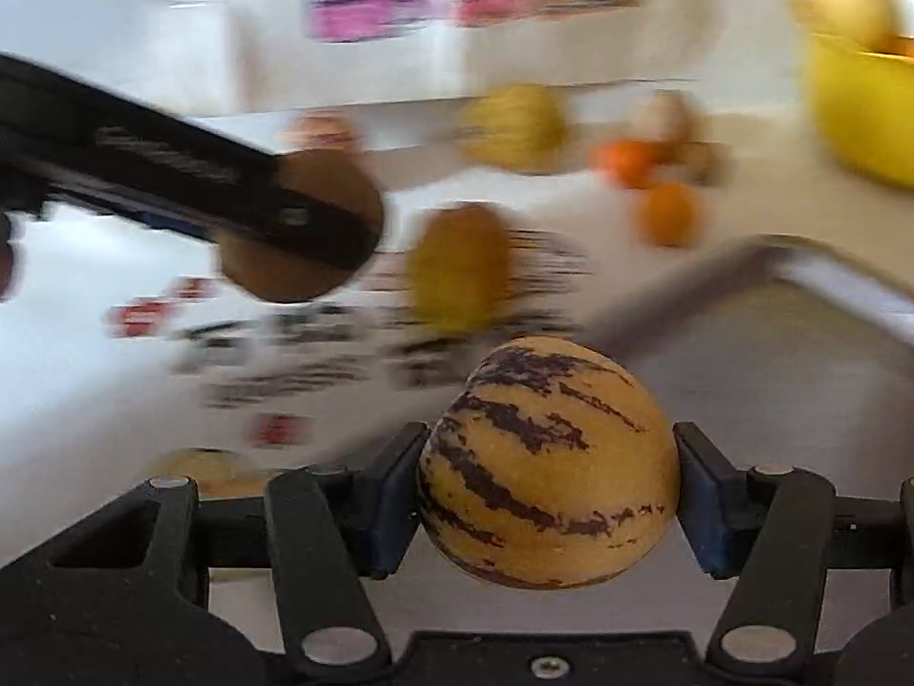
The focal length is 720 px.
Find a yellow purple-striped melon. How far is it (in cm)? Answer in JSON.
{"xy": [548, 460], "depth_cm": 10.9}
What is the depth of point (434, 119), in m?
0.453
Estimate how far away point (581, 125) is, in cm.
50.0
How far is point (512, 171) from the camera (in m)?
0.434
